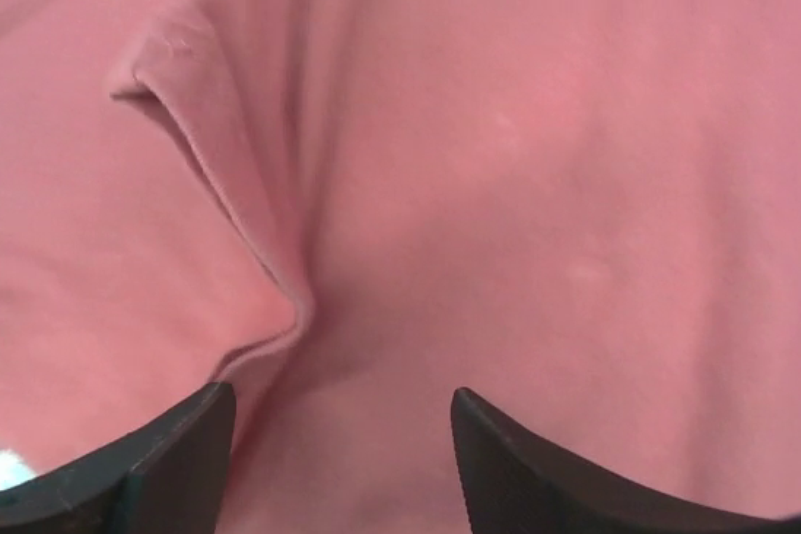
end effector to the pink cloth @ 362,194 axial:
2.1 in
